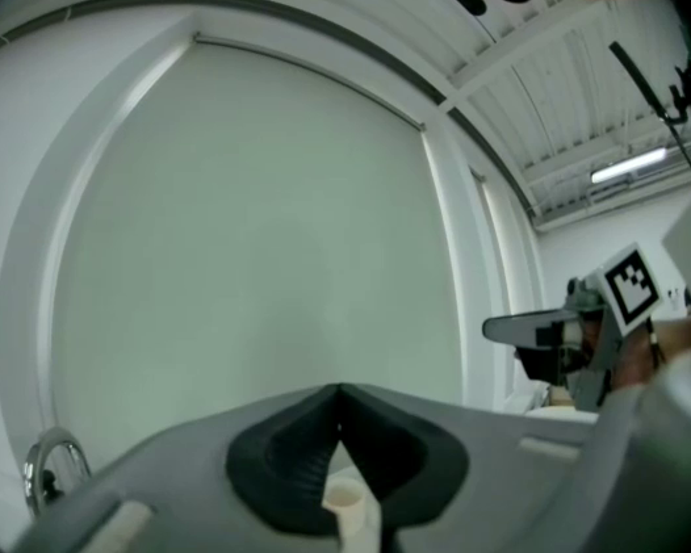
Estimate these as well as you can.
Of pixel (247,124) and pixel (426,233), the camera is closer to pixel (247,124).
Measured from the camera, pixel (457,336) is ninety-seven centimetres away.
The actual distance between pixel (247,124) and pixel (153,204) is close to forty-four centimetres.
Along the camera's viewing axis, pixel (381,145) is ninety-nine centimetres out.
Pixel (393,120) sits deeper in the scene than pixel (288,361), by seventy-three centimetres.
Looking through the camera, pixel (153,204) is about thirty-six centimetres away.
